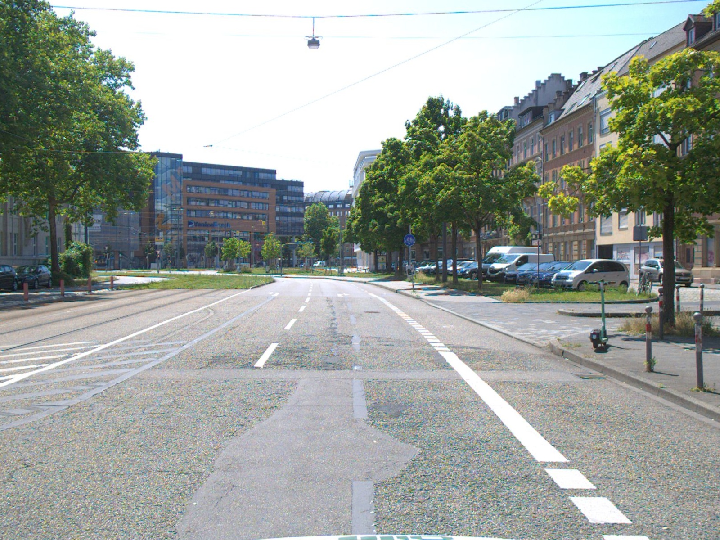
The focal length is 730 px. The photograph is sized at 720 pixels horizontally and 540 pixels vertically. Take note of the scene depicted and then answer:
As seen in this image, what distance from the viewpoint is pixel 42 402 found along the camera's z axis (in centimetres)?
762

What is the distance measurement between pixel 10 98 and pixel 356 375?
25389 mm

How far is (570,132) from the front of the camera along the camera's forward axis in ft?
230

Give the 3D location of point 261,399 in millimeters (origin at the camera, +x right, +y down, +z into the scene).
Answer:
(-1105, 1386, 8137)

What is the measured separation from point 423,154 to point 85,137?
18702 mm

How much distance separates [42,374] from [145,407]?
285 cm

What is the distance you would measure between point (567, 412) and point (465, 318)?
504 inches

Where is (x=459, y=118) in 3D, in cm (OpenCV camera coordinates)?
(627, -911, 4581)

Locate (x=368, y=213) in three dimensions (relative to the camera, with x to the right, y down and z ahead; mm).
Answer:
(826, -5089, 69286)

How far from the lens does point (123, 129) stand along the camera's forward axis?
164ft

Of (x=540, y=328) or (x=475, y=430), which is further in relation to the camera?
(x=540, y=328)

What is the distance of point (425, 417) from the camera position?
7.33 meters

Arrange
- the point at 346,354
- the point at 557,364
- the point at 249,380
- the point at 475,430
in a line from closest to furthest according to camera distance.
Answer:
the point at 475,430 → the point at 249,380 → the point at 557,364 → the point at 346,354

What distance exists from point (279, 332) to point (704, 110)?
32.9 ft

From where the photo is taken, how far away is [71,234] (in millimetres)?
70663

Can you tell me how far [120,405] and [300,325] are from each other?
977cm

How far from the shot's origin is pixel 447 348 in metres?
13.1

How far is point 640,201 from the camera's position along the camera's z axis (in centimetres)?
1491

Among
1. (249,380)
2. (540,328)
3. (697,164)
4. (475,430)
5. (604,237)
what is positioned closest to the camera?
(475,430)

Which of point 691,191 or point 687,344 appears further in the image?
point 691,191

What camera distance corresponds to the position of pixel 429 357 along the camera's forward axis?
39.7 feet

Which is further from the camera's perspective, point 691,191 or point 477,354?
point 691,191

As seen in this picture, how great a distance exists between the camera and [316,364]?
1114 centimetres
